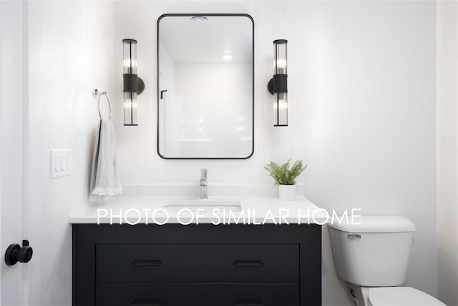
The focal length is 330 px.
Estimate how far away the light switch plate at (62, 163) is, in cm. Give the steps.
Opposite edges: (60, 148), (60, 177)
Actual size ≈ 12.2 cm
Size in pixels = 177 - 148 = 29 px
Distance = focal length × actual size / size in pixels = 330 × 12.2 / 29 = 138.8 cm
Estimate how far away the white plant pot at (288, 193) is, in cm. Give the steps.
Opposite edges: (278, 192), (295, 192)
Actual size ≈ 10.0 cm
Size in pixels = 295 - 278 = 17 px
Distance = focal length × actual size / size in pixels = 330 × 10.0 / 17 = 194.1 cm
